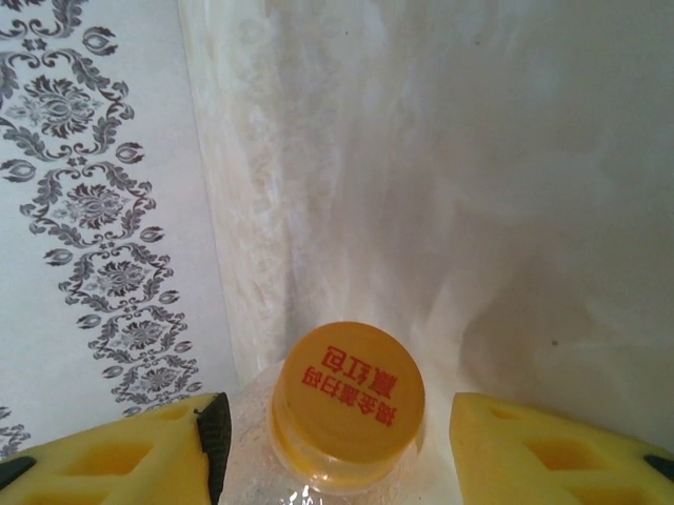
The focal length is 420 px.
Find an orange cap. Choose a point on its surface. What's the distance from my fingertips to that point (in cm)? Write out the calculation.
Where the fingertips would meet: pixel (340, 413), depth ~ 9.3 cm
Orange cap: pixel (348, 402), depth ~ 7.8 cm
Ahead = object depth - fingertip depth = 7.8 - 9.3 = -1.5 cm
Right of the fingertips ~ 0.1 cm
Down from the fingertips ~ -0.8 cm
Straight-line distance = sqrt(ahead**2 + right**2 + down**2) = sqrt((-1.5)**2 + 0.1**2 + (-0.8)**2) = 1.7 cm
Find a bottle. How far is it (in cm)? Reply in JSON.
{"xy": [326, 425], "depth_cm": 7.5}
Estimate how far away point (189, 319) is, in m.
0.337
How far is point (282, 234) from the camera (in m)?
0.180
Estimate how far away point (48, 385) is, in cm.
30.5
